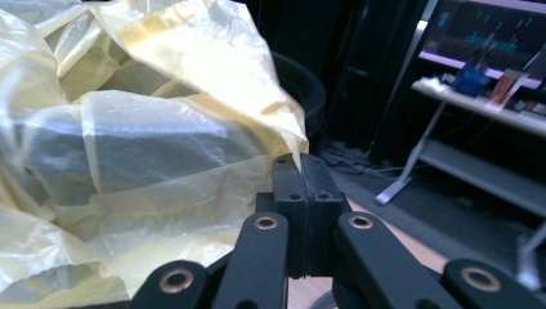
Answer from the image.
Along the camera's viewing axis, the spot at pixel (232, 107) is 0.1 m out.
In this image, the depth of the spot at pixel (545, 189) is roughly 1.6 m.
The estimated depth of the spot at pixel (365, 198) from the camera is 1.8 m.
